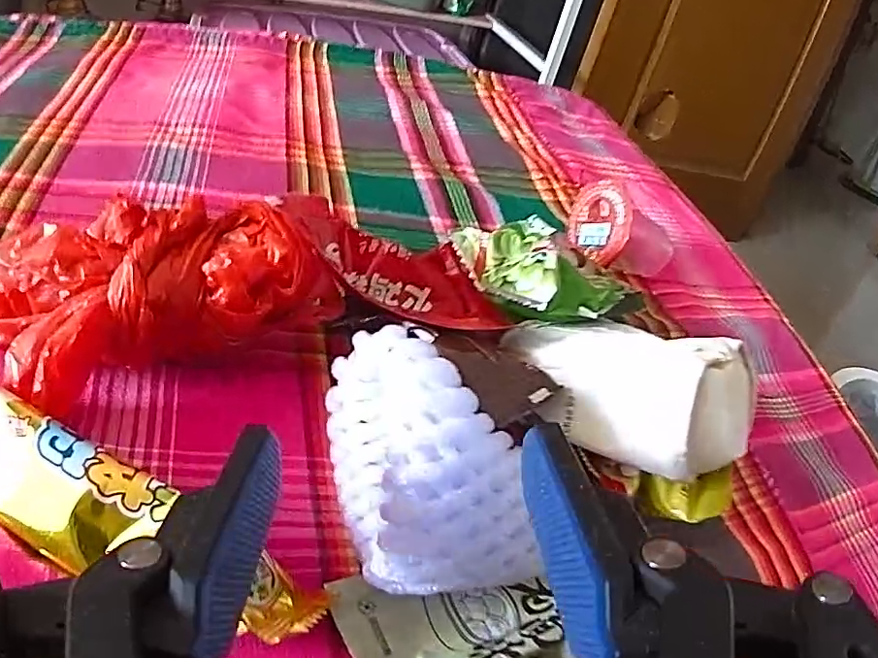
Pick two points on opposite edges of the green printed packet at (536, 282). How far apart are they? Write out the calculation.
Real span: about 3.0 cm
Opposite edges: (510, 315), (565, 248)
Span in pixels = sqrt((565 - 510)^2 + (315 - 248)^2) = 87 px
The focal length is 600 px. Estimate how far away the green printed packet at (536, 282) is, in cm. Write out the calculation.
Depth = focal length * real span / span in pixels = 600 * 3.0 / 87 = 20.7 cm
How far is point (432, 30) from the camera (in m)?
1.204
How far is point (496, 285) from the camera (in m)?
0.208
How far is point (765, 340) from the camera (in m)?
0.273
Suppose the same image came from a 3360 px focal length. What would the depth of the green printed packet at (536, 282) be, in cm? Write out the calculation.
Depth = focal length * real span / span in pixels = 3360 * 3.0 / 87 = 115.9 cm
